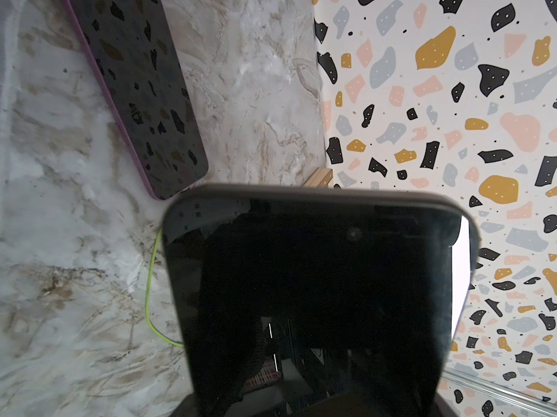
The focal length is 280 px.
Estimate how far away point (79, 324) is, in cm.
22.8
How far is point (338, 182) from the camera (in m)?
0.659
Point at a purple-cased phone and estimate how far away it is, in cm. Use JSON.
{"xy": [116, 14], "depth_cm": 20.0}
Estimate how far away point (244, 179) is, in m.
0.370
